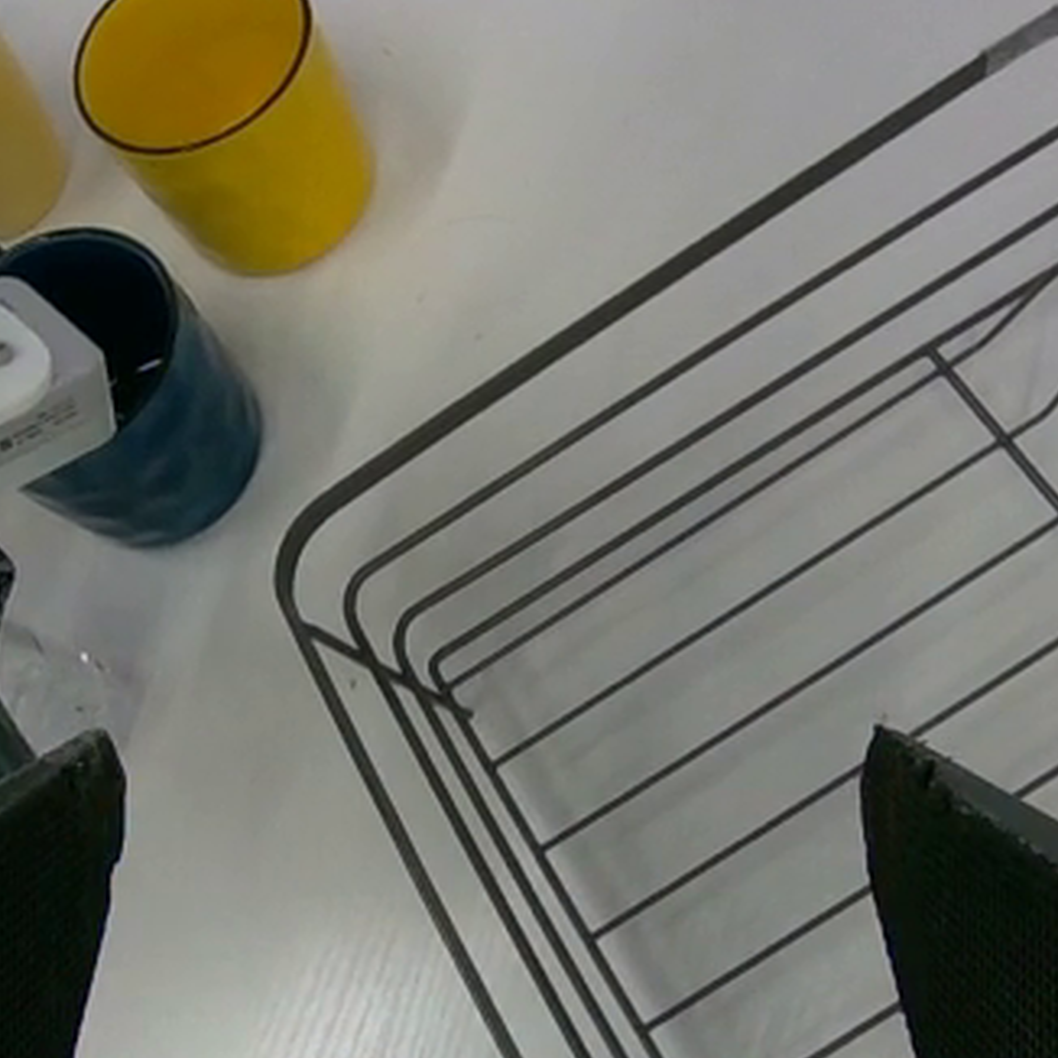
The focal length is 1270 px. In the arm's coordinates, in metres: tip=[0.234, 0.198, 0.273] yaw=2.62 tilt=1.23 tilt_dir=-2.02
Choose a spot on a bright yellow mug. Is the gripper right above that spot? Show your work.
Bright yellow mug: at (206, 76)
Spot straight below the gripper: (682, 941)
Gap right in the image ≈ -0.158 m
Gap up in the image ≈ 0.321 m
Image right, in the arm's axes = (cos(yaw), sin(yaw)) = (cos(2.62), sin(2.62)) = (-0.867, 0.498)
Image up, in the arm's axes = (-sin(yaw), cos(yaw)) = (-0.498, -0.867)
Move = gap right * image right + gap up * image up = -0.158 * (-0.867, 0.498) + 0.321 * (-0.498, -0.867) = (-0.023, -0.357) m
Goal = tip + move = (0.234, 0.198) + (-0.023, -0.357) = (0.211, -0.159) m
Distance to move = sqrt((-0.023)^2 + (-0.357)^2) = 0.358 m
Lined up (within 0.02 m)? 0.358 >= 0.02, so no
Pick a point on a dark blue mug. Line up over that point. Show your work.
Dark blue mug: at (176, 459)
Spot straight below the gripper: (682, 941)
Gap right in the image ≈ -0.153 m
Gap up in the image ≈ 0.156 m
Image right, in the arm's axes = (cos(yaw), sin(yaw)) = (cos(2.62), sin(2.62)) = (-0.867, 0.498)
Image up, in the arm's axes = (-sin(yaw), cos(yaw)) = (-0.498, -0.867)
Move = gap right * image right + gap up * image up = -0.153 * (-0.867, 0.498) + 0.156 * (-0.498, -0.867) = (0.055, -0.211) m
Goal = tip + move = (0.234, 0.198) + (0.055, -0.211) = (0.289, -0.013) m
Distance to move = sqrt(0.055^2 + (-0.211)^2) = 0.218 m
Lined up already (within 0.02 m)? 0.218 >= 0.02, so no
